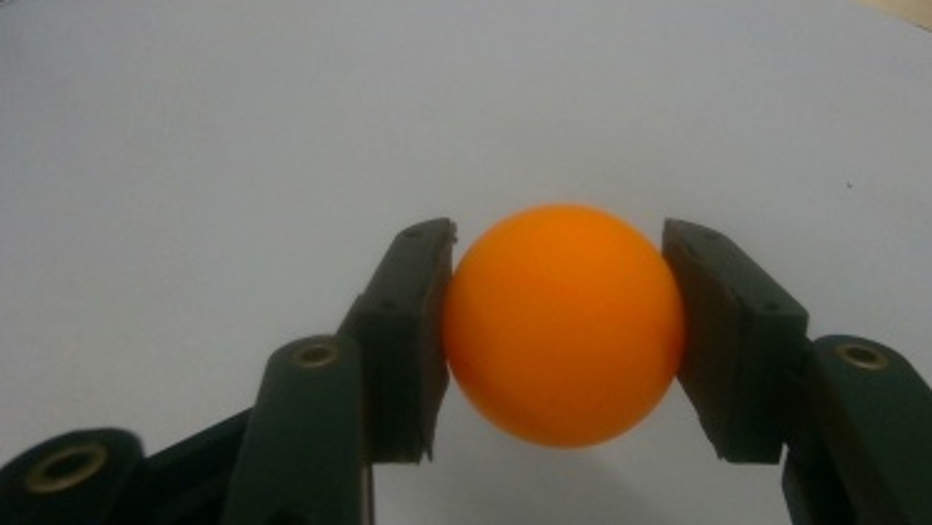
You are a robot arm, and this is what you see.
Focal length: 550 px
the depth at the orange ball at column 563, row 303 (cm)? It's roughly 7.6 centimeters from the lens.
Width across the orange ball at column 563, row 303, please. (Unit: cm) Probably around 3.6 centimeters.
